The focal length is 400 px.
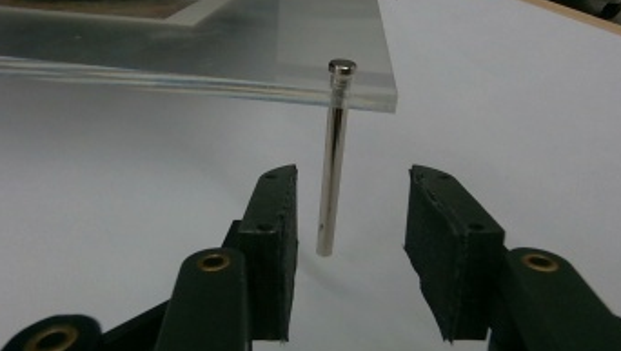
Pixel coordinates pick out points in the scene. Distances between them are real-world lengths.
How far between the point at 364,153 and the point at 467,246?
0.131 metres

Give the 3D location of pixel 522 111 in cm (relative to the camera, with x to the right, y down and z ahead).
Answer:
(12.0, -3.6, 21.9)

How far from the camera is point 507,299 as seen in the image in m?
0.067

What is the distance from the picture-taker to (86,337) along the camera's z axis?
5.7cm

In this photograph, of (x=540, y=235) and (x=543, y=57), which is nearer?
(x=540, y=235)

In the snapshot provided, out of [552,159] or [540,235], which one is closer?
[540,235]

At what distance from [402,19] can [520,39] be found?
81 millimetres

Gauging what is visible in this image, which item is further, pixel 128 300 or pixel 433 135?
pixel 433 135

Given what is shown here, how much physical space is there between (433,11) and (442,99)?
98 mm

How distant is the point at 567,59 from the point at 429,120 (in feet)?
0.388

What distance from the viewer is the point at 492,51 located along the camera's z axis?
0.255 metres

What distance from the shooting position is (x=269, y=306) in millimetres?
77

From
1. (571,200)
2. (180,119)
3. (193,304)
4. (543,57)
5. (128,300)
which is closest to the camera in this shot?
(193,304)

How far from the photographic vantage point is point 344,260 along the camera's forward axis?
0.531 feet

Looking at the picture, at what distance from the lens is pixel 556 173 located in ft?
0.628

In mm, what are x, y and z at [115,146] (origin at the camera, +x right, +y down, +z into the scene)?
(-98, -15, 200)

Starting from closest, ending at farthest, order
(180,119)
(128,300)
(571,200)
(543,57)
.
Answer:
(128,300) < (571,200) < (180,119) < (543,57)

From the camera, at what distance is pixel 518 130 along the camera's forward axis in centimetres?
21.0

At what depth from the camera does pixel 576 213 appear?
0.177 metres

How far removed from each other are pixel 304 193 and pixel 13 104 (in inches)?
6.71

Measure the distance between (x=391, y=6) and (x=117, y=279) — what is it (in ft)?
0.826

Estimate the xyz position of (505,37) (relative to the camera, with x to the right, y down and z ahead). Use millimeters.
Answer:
(134, -95, 266)

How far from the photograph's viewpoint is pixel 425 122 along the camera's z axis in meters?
0.213
